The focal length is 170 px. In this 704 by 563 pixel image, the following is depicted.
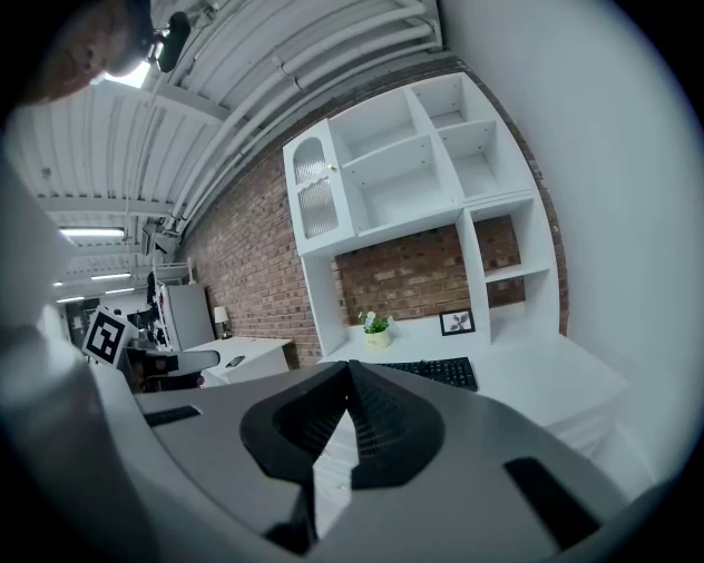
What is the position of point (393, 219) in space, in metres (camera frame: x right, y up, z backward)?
(0.211, 0.312, -0.806)

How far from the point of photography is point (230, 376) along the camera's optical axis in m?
0.775

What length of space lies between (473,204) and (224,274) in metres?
2.253

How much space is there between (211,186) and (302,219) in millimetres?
1767

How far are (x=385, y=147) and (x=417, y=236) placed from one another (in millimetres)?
455

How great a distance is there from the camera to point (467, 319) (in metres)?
0.674

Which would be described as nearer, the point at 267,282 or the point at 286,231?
the point at 286,231

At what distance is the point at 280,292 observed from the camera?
128.8 cm

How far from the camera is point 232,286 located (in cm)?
161.4

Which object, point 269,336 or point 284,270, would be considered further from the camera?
point 269,336

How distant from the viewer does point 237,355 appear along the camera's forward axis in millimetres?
1025

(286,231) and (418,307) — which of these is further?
(286,231)

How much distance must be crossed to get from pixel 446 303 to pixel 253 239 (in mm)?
1587

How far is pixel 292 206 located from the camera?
75.6cm

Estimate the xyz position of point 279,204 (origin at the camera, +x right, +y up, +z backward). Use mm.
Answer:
(-587, 623, -1221)

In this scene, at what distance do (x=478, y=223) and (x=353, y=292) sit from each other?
2.562 feet

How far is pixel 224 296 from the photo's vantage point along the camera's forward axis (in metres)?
1.721

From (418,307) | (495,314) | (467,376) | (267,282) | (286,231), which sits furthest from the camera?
(267,282)

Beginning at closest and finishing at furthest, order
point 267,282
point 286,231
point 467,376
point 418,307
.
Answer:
point 467,376, point 418,307, point 286,231, point 267,282

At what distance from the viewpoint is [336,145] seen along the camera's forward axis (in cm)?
66.3

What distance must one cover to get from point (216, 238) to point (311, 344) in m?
1.776

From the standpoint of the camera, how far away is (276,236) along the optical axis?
4.117 ft

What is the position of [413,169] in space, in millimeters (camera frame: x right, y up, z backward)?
(310, 561, -723)
